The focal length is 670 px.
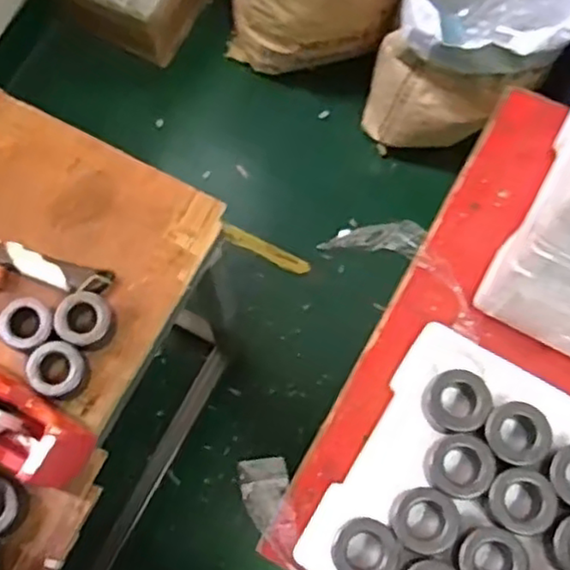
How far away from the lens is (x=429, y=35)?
1222 mm

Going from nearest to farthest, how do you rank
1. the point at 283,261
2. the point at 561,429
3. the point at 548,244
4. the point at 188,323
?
the point at 548,244
the point at 561,429
the point at 188,323
the point at 283,261

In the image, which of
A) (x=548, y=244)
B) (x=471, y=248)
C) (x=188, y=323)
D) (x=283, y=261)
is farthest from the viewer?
(x=283, y=261)

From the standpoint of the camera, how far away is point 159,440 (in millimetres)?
1284

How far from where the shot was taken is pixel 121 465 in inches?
49.21

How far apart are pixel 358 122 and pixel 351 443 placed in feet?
3.273

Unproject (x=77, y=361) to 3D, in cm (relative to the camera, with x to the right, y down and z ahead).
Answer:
(-22.6, 8.4, 71.3)

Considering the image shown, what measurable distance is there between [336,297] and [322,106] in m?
0.443

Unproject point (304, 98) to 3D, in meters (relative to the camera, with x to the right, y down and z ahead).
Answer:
(0.042, -0.421, 1.565)

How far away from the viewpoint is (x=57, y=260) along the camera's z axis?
2.535ft

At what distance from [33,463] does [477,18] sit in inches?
45.52

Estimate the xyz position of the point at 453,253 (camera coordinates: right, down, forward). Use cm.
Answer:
(18.3, -3.2, 74.4)

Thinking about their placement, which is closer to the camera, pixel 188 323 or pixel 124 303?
pixel 124 303

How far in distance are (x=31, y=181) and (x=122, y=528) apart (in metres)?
0.734

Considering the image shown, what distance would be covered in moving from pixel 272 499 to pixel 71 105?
118.1 cm

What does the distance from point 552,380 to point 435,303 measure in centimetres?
14.0

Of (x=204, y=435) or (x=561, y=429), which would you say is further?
(x=204, y=435)

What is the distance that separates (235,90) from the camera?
1580 millimetres

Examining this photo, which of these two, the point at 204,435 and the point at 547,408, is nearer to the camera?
the point at 547,408

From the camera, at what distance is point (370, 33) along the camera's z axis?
143.9 cm

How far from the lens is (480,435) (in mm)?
642

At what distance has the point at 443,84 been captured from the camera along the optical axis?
4.397 feet

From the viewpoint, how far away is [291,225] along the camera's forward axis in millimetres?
1508
